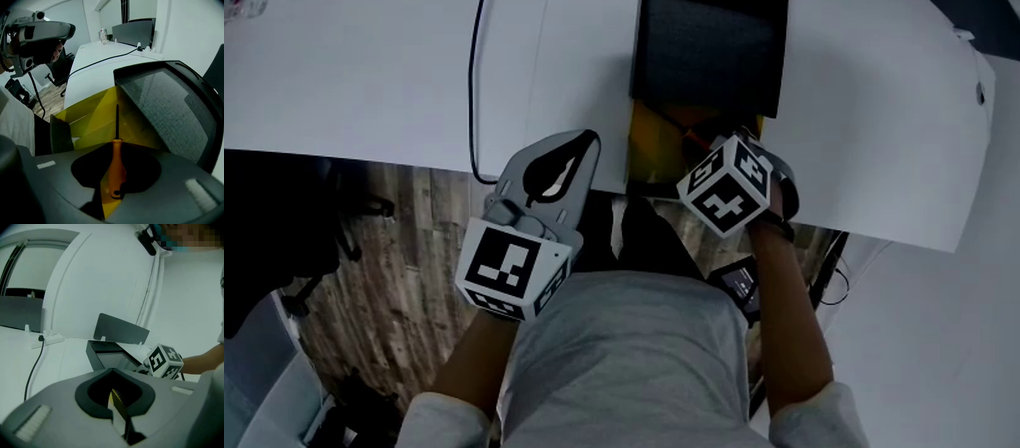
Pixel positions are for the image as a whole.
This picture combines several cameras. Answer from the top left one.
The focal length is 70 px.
<question>which is deeper the screwdriver at (116, 162) or pixel (71, 137)
Tell me briefly.</question>
<answer>Pixel (71, 137) is further away.</answer>
<question>Tell me which of the yellow container at (85, 113) and the grey-lined lid at (169, 109) is more distant from the lens. Tell me briefly.</question>
<answer>That would be the yellow container.</answer>
<question>I want to know how far pixel (99, 76) is from the camera. (in centimeters) Tell me briefly.</question>
<answer>23.0 cm.</answer>
<question>Say whether pixel (138, 137) is located less than 20 cm from the camera that shot this.</question>
<answer>Yes.</answer>
